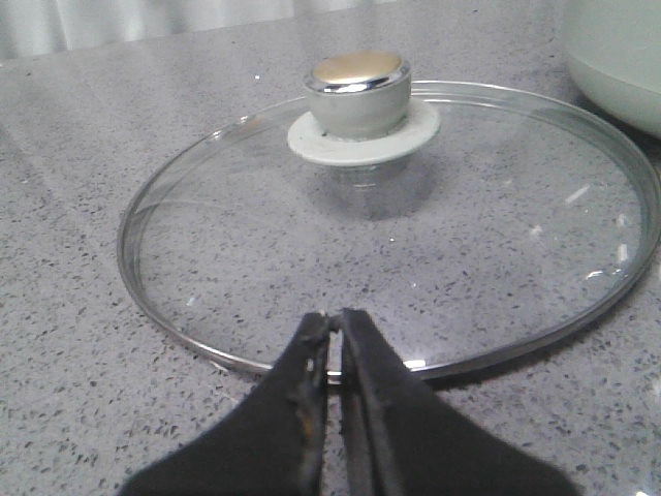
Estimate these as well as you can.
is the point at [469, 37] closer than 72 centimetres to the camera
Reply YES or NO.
YES.

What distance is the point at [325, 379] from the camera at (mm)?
88 millimetres.

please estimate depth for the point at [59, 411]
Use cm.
16.9 centimetres.

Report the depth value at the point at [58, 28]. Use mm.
609 millimetres.

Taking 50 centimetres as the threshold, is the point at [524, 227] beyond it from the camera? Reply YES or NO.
NO.

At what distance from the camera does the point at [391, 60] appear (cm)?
24.1 centimetres.

